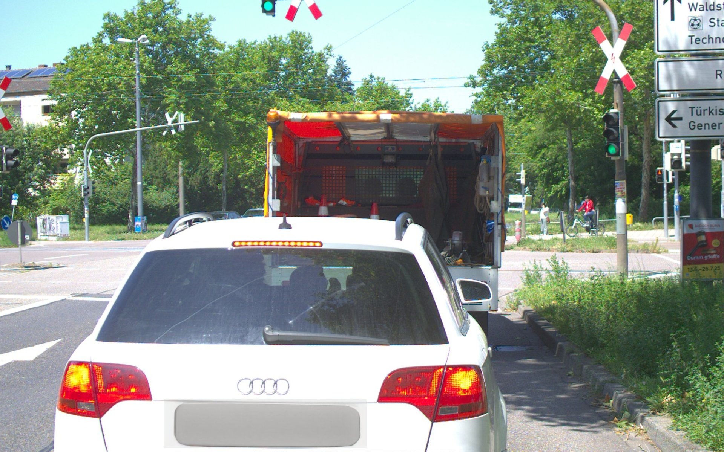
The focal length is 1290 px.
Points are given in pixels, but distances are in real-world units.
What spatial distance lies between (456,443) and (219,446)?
2.64 ft

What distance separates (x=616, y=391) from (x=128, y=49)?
70.0 metres

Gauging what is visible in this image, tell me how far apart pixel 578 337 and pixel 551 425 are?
4.86 meters

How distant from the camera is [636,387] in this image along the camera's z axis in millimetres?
9628

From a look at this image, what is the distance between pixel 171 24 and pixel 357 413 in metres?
73.8

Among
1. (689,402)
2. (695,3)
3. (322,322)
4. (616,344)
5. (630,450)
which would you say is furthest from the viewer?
(695,3)

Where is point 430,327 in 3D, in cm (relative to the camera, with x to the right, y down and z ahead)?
(24, 36, 443)

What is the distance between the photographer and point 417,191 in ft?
49.4

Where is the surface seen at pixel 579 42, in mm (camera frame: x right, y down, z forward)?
(10602, -8568, 62257)

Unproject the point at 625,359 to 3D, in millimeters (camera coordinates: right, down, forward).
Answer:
(2283, 1176, 11081)

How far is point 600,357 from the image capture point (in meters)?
11.6

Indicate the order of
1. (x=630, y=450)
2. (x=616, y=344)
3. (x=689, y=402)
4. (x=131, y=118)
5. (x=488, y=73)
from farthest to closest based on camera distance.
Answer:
(x=131, y=118) → (x=488, y=73) → (x=616, y=344) → (x=689, y=402) → (x=630, y=450)

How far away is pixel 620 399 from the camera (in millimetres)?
9666

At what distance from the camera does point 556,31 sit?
67.9 metres

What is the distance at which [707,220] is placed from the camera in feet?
212

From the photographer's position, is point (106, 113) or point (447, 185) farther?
point (106, 113)

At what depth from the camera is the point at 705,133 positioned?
18322mm

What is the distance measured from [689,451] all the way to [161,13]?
2871 inches

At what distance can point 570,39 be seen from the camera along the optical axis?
221 feet

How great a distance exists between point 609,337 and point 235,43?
229 ft

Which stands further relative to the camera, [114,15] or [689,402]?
[114,15]

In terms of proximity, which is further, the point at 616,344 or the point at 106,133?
the point at 106,133

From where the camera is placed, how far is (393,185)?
15.1m
